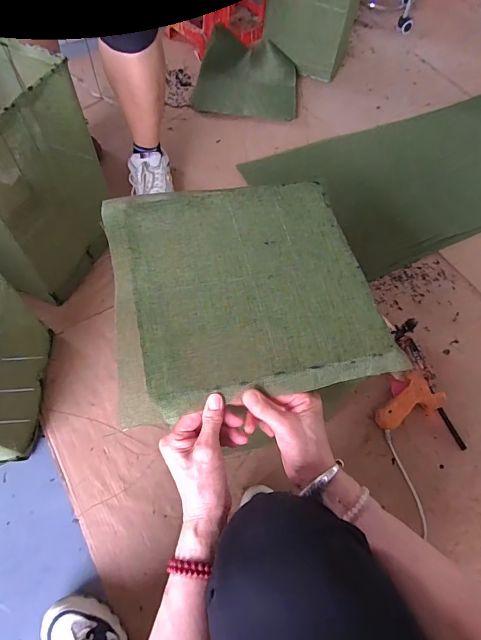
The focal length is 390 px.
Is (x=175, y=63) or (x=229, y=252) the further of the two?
(x=175, y=63)

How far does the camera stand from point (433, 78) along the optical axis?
1.424 metres

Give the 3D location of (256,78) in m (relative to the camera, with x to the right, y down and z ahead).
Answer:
(0.053, -0.793, 1.274)

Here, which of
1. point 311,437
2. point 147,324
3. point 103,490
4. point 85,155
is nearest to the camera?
point 311,437

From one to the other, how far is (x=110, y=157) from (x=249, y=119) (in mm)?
452

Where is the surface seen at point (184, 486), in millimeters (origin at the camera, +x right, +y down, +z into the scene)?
(-53, 160, 373)

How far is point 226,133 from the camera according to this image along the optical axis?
120.7 centimetres

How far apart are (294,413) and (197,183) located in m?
0.868

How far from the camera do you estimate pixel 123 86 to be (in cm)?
82.2

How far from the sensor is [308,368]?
1.350 feet

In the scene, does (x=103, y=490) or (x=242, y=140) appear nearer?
(x=103, y=490)

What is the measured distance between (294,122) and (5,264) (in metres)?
0.970

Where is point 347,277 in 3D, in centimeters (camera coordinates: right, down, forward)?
(12.8, -5.1, 46.7)

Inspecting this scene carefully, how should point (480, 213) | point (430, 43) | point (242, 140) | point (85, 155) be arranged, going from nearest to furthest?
1. point (85, 155)
2. point (480, 213)
3. point (242, 140)
4. point (430, 43)

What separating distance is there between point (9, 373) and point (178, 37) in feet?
4.411

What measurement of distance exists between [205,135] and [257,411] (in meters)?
1.049

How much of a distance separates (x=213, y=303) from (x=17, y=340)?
46.0 cm

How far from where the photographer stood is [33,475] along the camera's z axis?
723 mm

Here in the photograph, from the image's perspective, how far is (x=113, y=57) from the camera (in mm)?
775

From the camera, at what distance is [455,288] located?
97.0 centimetres

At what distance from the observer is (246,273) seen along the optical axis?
1.526 feet

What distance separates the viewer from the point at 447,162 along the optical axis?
1.082 m
